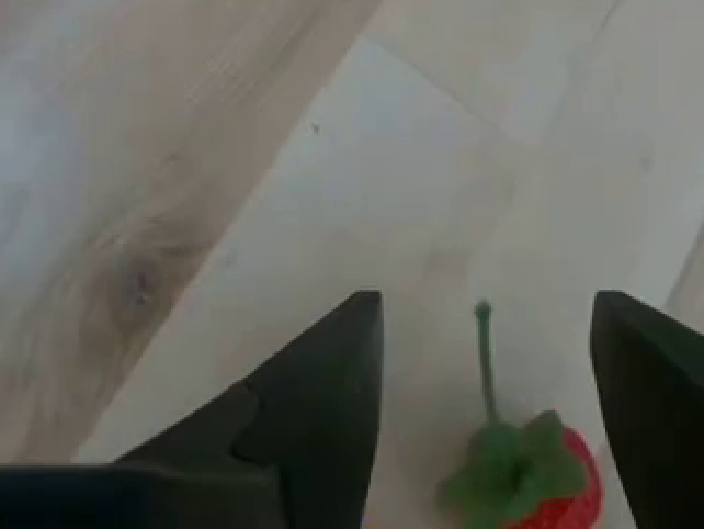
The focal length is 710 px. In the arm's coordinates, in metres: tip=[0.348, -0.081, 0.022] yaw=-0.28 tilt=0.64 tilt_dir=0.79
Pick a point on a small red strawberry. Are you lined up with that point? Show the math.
Small red strawberry: pixel (520, 497)
Going straight down, the gripper lands at: (431, 327)
Offset right in the picture ≈ 0.013 m
Offset up in the picture ≈ -0.030 m
Picture right, in the arm's axes = (cos(yaw), sin(yaw)) = (cos(-0.28), sin(-0.28)) = (0.961, -0.276)
Picture up, in the arm's axes = (-sin(yaw), cos(yaw)) = (0.276, 0.961)
Move = offset right * picture right + offset up * picture up = 0.013 * (0.961, -0.276) + (-0.030) * (0.276, 0.961) = (0.004, -0.032) m
New position = tip + move = (0.348, -0.081) + (0.004, -0.032) = (0.352, -0.113) m
Distance to move = sqrt(0.004^2 + (-0.032)^2) = 0.032 m
Lined up (within 0.02 m)? 0.032 >= 0.02, so no
